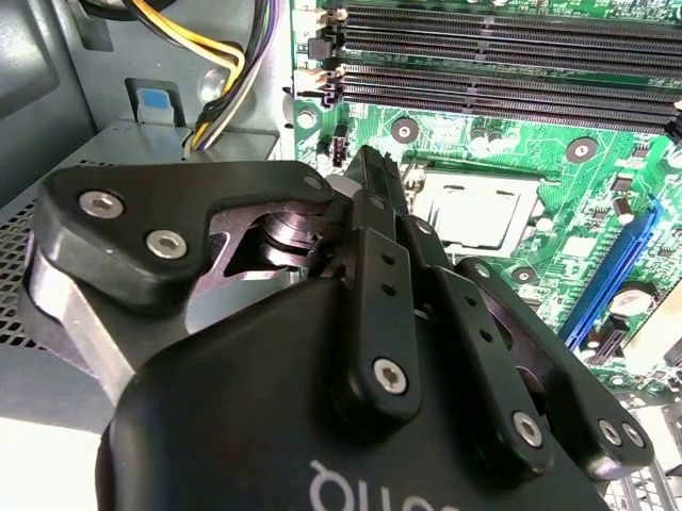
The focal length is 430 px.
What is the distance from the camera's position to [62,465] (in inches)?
4.38

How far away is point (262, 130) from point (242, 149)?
18mm

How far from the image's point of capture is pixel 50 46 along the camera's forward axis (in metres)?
0.19

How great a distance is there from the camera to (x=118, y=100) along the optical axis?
0.677 ft

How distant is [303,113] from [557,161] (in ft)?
0.37

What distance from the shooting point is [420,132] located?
0.18 m

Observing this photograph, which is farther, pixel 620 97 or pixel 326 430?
pixel 620 97

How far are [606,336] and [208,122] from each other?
0.24 m

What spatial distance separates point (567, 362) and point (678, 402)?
24.5 cm

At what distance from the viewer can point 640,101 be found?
158 mm

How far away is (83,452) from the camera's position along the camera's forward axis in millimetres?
102

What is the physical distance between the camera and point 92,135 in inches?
8.65

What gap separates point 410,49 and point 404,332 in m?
0.12

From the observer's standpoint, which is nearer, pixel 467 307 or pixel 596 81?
pixel 467 307

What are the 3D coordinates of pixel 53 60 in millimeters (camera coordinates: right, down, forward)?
(-129, -88, 189)

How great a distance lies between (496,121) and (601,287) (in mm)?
107

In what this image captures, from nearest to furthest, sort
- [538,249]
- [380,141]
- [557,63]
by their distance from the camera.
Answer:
[557,63] → [380,141] → [538,249]

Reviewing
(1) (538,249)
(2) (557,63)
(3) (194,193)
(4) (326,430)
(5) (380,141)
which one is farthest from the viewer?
(1) (538,249)

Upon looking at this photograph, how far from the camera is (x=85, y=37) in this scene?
0.19 m

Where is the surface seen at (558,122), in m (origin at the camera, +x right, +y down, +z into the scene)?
(0.088, -0.052, 0.167)

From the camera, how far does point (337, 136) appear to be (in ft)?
0.60

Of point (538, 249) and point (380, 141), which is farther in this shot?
point (538, 249)

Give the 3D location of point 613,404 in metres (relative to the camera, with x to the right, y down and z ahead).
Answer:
(0.065, 0.035, 0.098)
